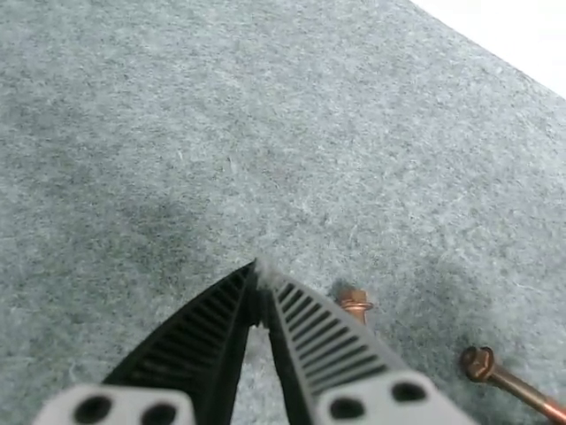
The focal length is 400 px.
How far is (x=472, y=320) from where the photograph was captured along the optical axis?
0.770ft

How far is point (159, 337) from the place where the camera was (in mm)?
93

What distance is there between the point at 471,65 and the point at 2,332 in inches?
15.97

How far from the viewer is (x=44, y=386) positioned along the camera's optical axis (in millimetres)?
169

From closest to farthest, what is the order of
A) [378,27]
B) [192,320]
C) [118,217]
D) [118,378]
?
1. [118,378]
2. [192,320]
3. [118,217]
4. [378,27]

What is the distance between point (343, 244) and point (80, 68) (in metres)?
0.203

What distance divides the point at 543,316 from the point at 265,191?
18.8 centimetres

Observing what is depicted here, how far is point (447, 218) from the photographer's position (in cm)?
27.0

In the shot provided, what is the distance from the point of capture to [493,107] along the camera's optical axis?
34.8cm

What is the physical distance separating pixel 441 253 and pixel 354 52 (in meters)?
0.189

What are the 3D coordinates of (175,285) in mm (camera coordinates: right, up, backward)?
(-55, -38, -205)

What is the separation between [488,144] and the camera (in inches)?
12.59

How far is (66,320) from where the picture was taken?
0.183 m

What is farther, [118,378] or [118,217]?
[118,217]

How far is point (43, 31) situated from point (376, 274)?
0.883 feet

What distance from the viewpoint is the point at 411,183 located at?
0.914 feet

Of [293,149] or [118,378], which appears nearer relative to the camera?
[118,378]

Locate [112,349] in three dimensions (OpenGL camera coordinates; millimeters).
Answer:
(-78, -63, -182)

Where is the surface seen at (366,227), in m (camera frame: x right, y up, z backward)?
(0.052, -0.011, -0.251)

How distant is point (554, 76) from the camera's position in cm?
39.9

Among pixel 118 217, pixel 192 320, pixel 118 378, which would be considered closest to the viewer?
pixel 118 378

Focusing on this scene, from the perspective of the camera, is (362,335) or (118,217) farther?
(118,217)

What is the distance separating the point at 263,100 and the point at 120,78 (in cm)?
9.6
